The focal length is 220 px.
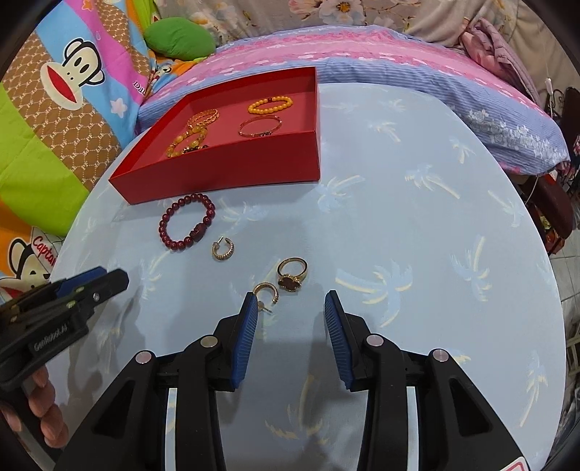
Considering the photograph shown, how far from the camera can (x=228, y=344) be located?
0.080 m

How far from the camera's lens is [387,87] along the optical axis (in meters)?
0.304

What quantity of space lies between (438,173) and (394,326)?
15.4 cm

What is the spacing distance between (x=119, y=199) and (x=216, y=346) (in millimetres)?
307

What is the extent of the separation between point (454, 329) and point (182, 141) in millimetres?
399

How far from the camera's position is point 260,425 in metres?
0.101

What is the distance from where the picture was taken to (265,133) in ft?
0.816

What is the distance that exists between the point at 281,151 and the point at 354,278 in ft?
0.358

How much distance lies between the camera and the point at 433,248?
14.1 cm

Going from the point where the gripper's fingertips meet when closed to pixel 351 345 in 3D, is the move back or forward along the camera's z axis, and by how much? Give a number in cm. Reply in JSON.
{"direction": "back", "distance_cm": 5.3}

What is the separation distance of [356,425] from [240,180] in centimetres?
20.9

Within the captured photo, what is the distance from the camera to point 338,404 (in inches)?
4.02

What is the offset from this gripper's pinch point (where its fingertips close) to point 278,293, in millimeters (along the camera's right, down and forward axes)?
(-9, -4, 17)

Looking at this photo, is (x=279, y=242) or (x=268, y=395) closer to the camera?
(x=268, y=395)

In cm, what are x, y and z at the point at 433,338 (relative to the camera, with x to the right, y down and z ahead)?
(8.8, 5.9, 11.0)

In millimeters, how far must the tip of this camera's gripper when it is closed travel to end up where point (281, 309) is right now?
14

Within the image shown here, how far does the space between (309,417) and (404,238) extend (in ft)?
0.443

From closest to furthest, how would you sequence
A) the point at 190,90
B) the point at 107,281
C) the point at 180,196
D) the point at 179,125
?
the point at 107,281 → the point at 180,196 → the point at 179,125 → the point at 190,90

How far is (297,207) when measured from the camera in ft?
0.594

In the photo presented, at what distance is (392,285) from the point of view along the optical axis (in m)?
0.134

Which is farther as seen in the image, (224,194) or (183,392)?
(224,194)

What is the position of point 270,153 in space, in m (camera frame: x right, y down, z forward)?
(-0.016, -0.071, 0.167)

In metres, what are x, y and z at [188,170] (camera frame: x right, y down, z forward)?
(-0.096, -0.068, 0.186)

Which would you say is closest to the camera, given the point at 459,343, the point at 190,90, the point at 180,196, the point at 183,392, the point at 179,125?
the point at 183,392

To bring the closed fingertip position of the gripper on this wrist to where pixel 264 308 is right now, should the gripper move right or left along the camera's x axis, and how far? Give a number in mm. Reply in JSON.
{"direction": "left", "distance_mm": 19}

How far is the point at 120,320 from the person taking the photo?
152 mm

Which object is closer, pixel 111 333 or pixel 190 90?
pixel 111 333
